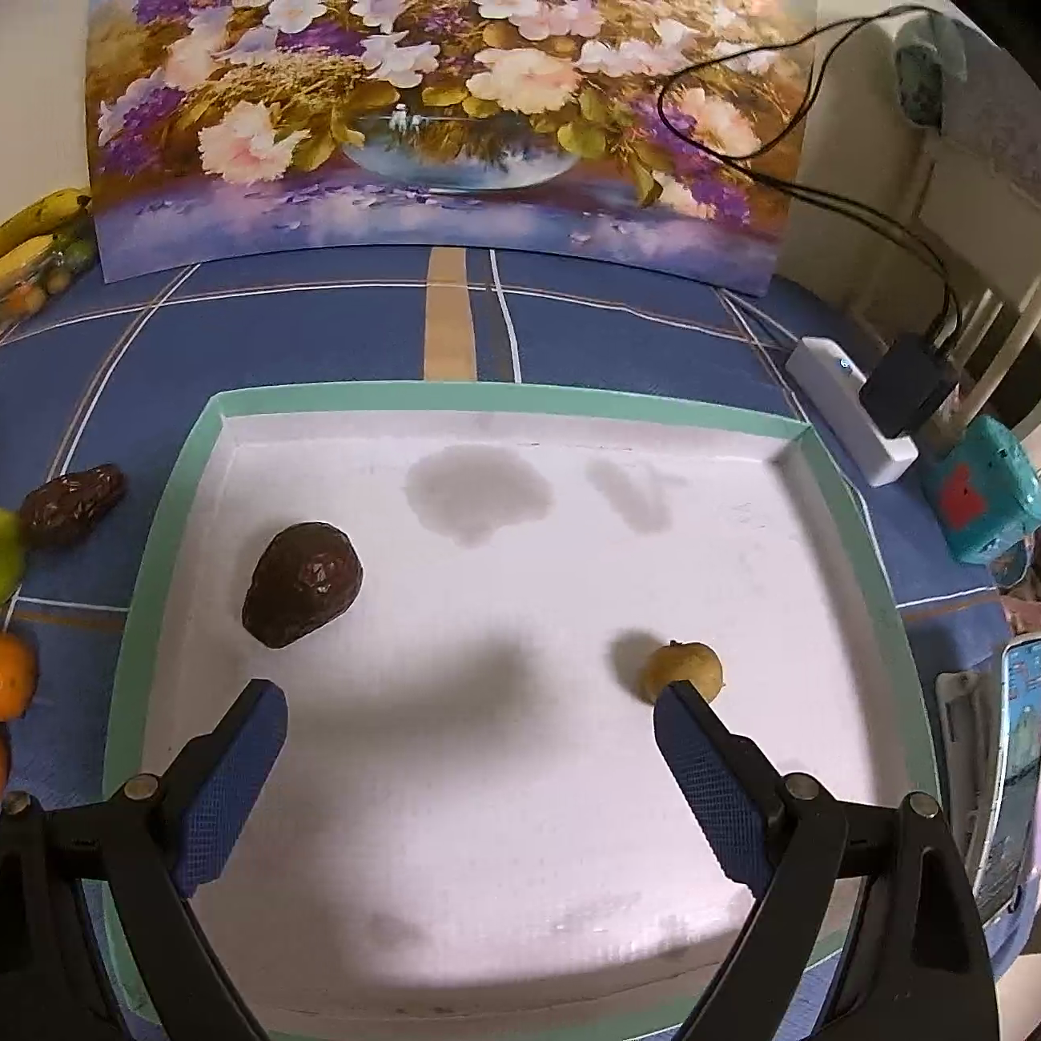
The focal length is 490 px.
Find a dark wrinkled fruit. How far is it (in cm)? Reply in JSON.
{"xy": [307, 580], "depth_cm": 14.3}
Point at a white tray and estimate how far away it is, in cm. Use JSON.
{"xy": [471, 847], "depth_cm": 13.1}
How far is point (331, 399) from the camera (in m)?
0.191
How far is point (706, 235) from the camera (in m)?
0.308
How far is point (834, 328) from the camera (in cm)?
35.9
